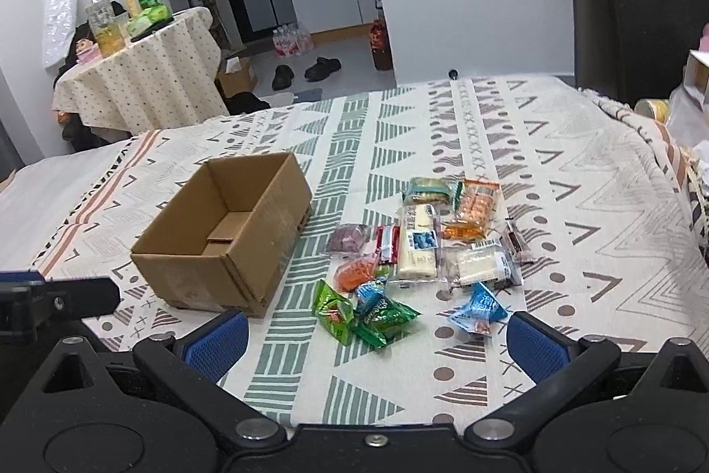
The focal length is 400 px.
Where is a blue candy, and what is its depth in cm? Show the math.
Location: (479, 308)
Opposite edges: (466, 332), (495, 296)
Span in the image = √((495 − 466)² + (332 − 296)²) = 46 px
Actual span ≈ 4.3 cm
Depth = focal length × actual span ÷ span in the image = 400 × 4.3 ÷ 46 = 37.4 cm
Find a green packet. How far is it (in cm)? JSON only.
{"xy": [333, 309], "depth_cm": 39.6}
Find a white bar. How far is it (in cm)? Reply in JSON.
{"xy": [418, 242], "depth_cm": 44.8}
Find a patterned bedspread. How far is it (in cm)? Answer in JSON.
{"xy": [580, 195], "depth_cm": 47.8}
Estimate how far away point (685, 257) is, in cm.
34.2
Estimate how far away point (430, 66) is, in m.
1.723
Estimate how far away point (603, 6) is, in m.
0.644
